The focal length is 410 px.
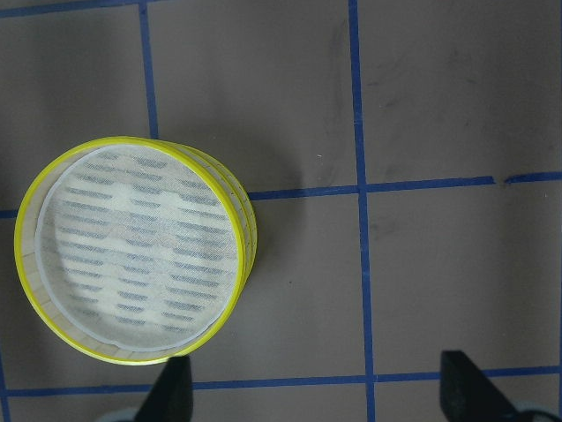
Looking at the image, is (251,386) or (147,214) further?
(251,386)

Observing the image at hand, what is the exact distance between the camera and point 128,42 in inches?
18.90

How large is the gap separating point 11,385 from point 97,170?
350 millimetres

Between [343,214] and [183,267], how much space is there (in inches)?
7.69

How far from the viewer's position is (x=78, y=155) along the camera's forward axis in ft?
1.271

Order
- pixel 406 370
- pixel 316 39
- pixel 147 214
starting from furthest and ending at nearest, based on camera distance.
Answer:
pixel 406 370, pixel 316 39, pixel 147 214

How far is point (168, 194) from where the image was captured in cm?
41.1

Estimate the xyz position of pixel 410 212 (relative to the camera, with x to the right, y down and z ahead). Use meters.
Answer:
(0.154, 0.002, 0.483)

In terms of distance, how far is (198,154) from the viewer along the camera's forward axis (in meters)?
0.428

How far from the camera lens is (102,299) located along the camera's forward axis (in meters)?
0.429

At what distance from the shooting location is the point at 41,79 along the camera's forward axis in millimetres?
492

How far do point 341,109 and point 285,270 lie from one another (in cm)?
20.5

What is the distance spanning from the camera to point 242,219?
1.298ft

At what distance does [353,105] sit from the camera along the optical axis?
18.60 inches

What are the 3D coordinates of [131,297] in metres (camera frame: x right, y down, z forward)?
(-0.155, 0.090, 0.427)

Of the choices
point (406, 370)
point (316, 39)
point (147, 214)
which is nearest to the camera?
point (147, 214)

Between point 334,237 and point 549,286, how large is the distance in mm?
264

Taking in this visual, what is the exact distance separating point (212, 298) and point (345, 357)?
19.9cm

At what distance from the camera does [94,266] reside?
425 mm

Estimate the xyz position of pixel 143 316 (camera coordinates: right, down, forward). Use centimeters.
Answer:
(-14.4, 11.0, 42.8)

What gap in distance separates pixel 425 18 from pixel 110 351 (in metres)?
0.490

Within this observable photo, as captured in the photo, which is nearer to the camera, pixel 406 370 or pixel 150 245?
pixel 150 245
